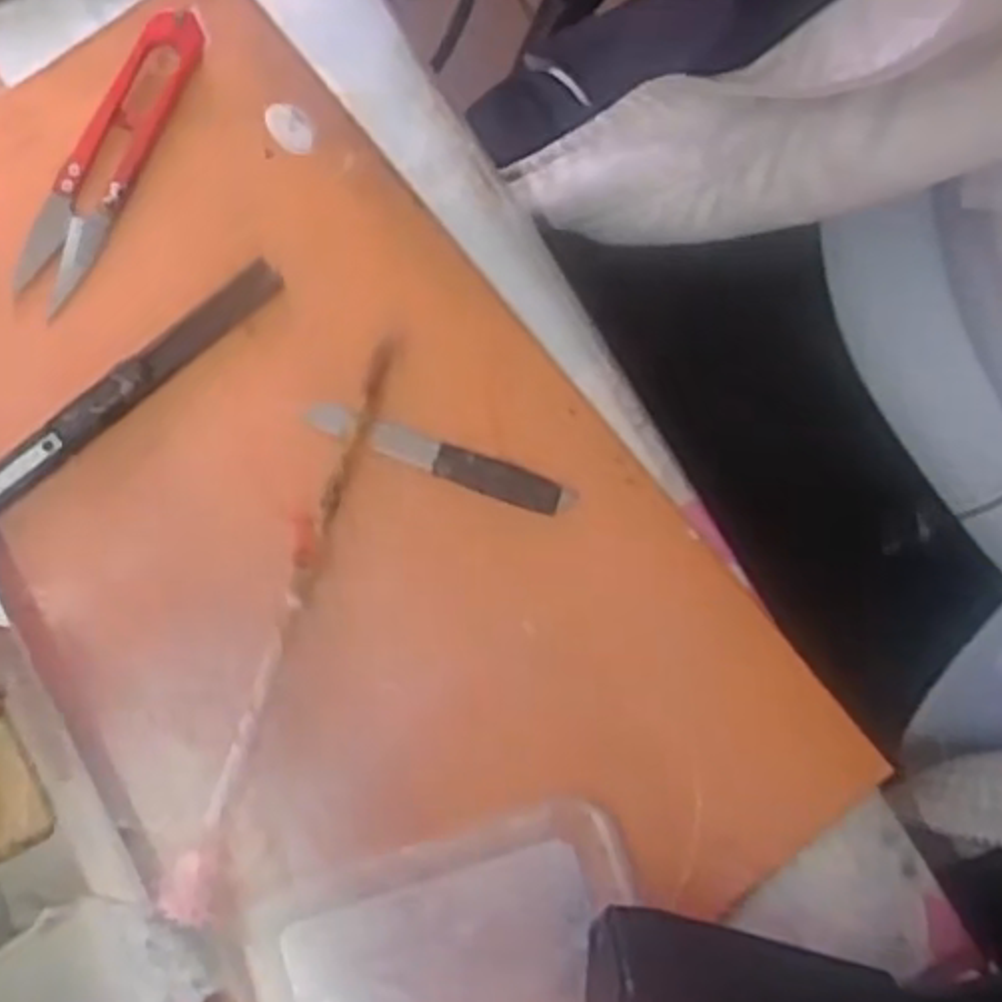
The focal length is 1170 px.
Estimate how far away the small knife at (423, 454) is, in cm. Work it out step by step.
Edges: (309, 413), (569, 505)
Physical size parallel to the image plane ~ 8.1 cm
Size in the image = sqrt((569 - 309)**2 + (505 - 413)**2) = 276 px
Depth = focal length * physical size / size in the image = 1170 * 8.1 / 276 = 34.3 cm
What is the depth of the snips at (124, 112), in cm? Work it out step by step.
Edges: (200, 20), (49, 310)
Physical size parallel to the image plane ~ 10.3 cm
Size in the image = sqrt((200 - 49)**2 + (310 - 20)**2) = 327 px
Depth = focal length * physical size / size in the image = 1170 * 10.3 / 327 = 36.9 cm
